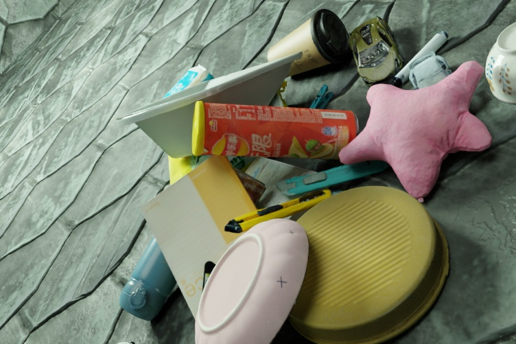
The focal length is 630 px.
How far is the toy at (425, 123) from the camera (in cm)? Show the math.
Edges: (344, 147), (489, 146)
Actual size across the view ≈ 17.7 cm
Size in the image = sqrt((489 - 344)^2 + (147 - 146)^2) = 145 px
Depth = focal length * actual size / size in the image = 630 * 17.7 / 145 = 76.9 cm
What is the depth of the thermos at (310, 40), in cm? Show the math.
Edges: (269, 60), (332, 11)
Actual size across the view ≈ 13.5 cm
Size in the image = sqrt((332 - 269)^2 + (60 - 11)^2) = 80 px
Depth = focal length * actual size / size in the image = 630 * 13.5 / 80 = 106.3 cm
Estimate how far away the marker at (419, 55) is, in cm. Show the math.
Edges: (446, 32), (394, 85)
Actual size across the view ≈ 10.8 cm
Size in the image = sqrt((446 - 394)^2 + (85 - 32)^2) = 74 px
Depth = focal length * actual size / size in the image = 630 * 10.8 / 74 = 91.9 cm
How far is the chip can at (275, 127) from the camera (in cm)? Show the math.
Edges: (192, 128), (357, 132)
Actual size across the view ≈ 22.0 cm
Size in the image = sqrt((357 - 192)^2 + (132 - 128)^2) = 165 px
Depth = focal length * actual size / size in the image = 630 * 22.0 / 165 = 84.0 cm
